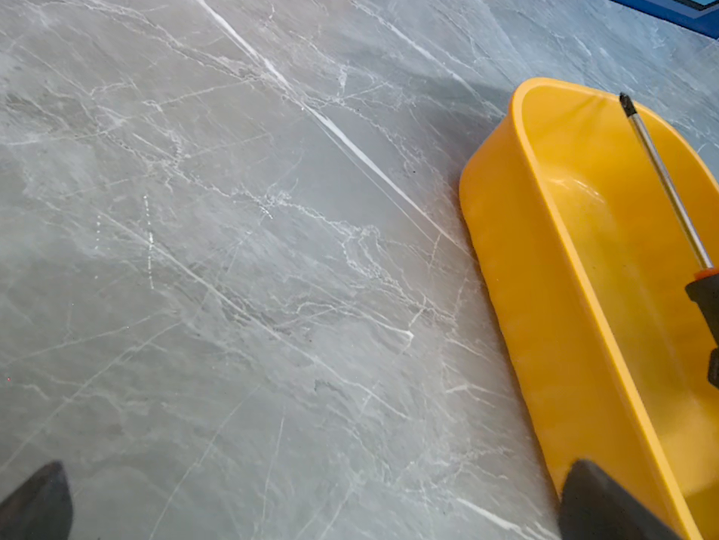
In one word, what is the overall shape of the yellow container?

Oblong

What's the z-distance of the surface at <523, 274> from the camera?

The camera is 251 millimetres from the surface at <523, 274>.

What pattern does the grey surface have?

It has a marble-like pattern of white veins.

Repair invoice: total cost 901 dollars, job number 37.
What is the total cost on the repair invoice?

The total cost is 901 dollars.

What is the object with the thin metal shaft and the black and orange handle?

It is a screwdriver.

